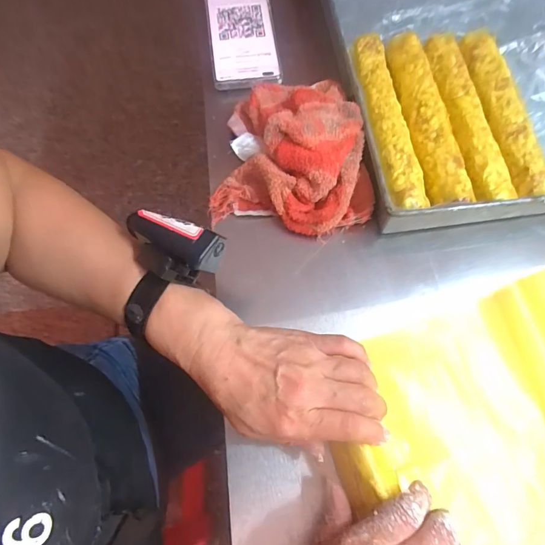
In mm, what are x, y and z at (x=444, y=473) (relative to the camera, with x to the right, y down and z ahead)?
(138, 160, 309)

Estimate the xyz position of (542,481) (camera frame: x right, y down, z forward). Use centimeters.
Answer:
(21.4, 16.5, 30.5)

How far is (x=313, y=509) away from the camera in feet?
1.01

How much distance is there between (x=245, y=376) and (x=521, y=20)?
536 mm

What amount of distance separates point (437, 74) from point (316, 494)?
435 mm

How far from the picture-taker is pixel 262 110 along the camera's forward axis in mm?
419

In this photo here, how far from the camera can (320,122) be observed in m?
0.38

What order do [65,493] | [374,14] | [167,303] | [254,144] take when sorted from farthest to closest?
[374,14] > [254,144] > [167,303] > [65,493]

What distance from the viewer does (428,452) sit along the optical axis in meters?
0.32

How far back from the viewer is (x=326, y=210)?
371 mm

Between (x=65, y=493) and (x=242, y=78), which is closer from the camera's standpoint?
(x=65, y=493)

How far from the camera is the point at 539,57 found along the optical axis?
18.35 inches

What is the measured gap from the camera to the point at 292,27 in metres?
0.55

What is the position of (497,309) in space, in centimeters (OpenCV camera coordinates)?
(19.6, 3.3, 34.6)

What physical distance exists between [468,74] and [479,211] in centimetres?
16.3

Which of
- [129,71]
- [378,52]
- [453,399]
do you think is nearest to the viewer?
[453,399]

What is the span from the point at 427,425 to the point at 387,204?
191mm

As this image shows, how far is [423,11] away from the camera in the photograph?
1.625 ft

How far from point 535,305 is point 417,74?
0.26 m

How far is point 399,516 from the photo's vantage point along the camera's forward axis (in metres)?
0.25

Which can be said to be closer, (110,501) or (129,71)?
(110,501)

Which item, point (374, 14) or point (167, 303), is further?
point (374, 14)

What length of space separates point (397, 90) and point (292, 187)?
18.0 centimetres
